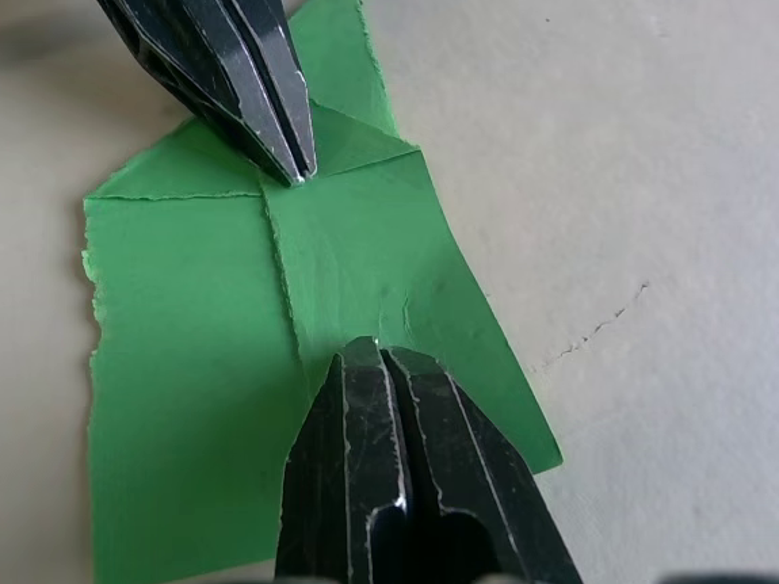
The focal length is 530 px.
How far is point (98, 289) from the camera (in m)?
0.11
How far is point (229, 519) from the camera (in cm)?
9.4
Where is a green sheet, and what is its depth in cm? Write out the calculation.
Location: (235, 278)
Endpoints: (92, 375), (445, 221)
Span in pixels = sqrt((445 - 92)^2 + (375 - 221)^2) = 385 px
True span ≈ 8.1 cm
Distance = focal length * true span / span in pixels = 530 * 8.1 / 385 = 11.2 cm
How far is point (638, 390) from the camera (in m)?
0.10
